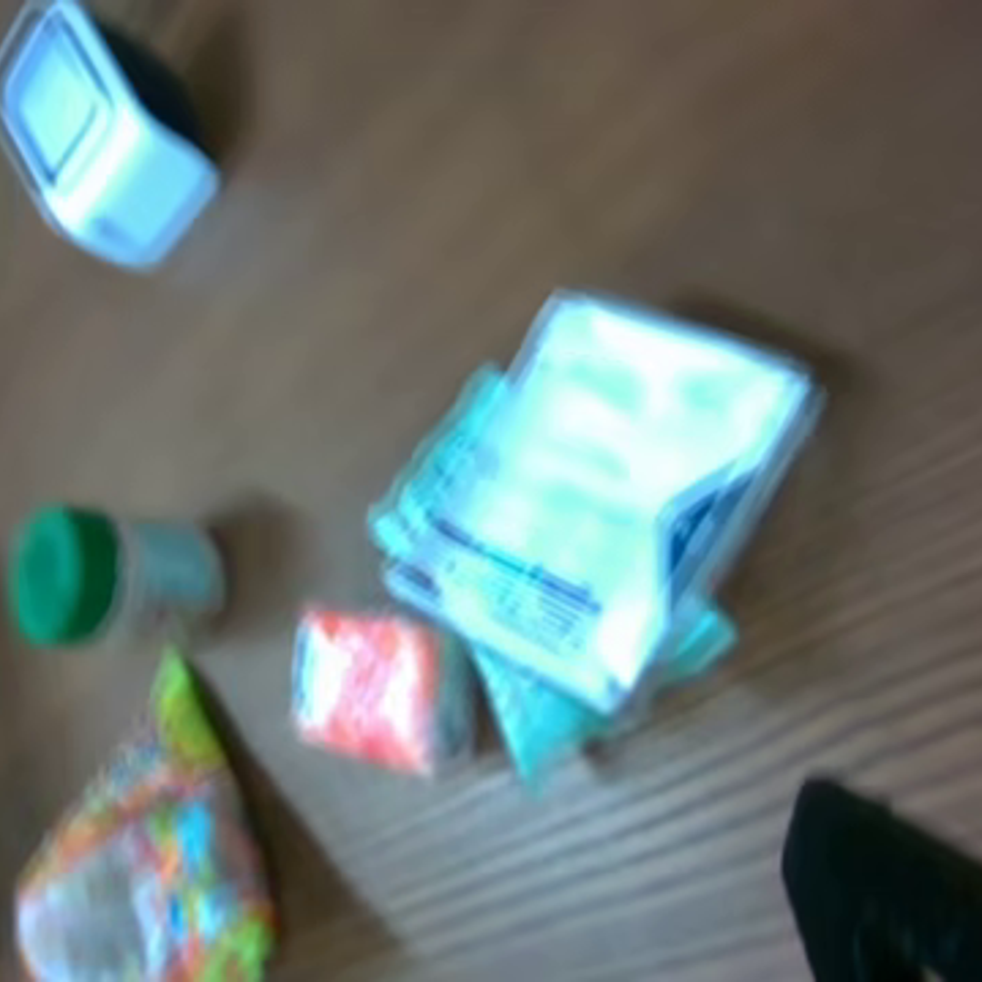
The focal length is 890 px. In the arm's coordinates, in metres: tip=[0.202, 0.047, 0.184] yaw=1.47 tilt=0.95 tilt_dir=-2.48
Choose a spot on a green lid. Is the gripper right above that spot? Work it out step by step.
Green lid: pixel (69, 541)
Going straight down, the gripper lands at: (869, 730)
Gap right in the picture ≈ -0.289 m
Gap up in the picture ≈ 0.068 m
Picture right, in the arm's axes = (cos(yaw), sin(yaw)) = (cos(1.47), sin(1.47)) = (0.101, 0.995)
Picture up, in the arm's axes = (-sin(yaw), cos(yaw)) = (-0.995, 0.101)
Move = gap right × picture right + gap up × picture up = -0.289 × (0.101, 0.995) + 0.068 × (-0.995, 0.101) = (-0.097, -0.281) m
Target = tip + move = (0.202, 0.047) + (-0.097, -0.281) = (0.105, -0.234) m
Distance to move = √((-0.097)² + (-0.281)²) = 0.297 m
Lined up (within 0.02 m)? 0.297 ≥ 0.02, so no
